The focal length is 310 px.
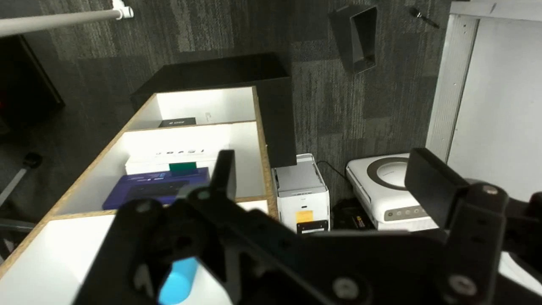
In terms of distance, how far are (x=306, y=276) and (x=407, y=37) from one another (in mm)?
1483

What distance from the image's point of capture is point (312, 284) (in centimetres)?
7.0

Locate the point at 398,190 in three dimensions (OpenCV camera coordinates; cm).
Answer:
(51.7, 15.0, 127.7)

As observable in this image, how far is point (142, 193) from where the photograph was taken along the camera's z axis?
57.1 centimetres

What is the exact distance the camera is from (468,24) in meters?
1.310

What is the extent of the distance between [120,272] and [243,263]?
0.108 feet

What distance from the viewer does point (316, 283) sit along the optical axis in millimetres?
70

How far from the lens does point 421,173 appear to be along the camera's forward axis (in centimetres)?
14.5

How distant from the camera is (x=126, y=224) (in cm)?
9.6

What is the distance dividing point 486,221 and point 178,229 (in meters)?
0.094

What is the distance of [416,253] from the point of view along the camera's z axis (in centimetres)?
8.7

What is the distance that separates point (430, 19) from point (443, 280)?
1526mm

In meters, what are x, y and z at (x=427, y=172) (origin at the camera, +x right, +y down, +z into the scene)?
(0.069, 0.008, 0.139)

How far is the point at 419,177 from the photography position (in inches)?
5.79

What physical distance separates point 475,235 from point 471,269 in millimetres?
14

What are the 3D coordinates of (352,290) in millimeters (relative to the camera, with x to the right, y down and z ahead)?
(17, 30, 68)

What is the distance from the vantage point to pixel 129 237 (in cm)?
9.1

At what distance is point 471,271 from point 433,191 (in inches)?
2.62
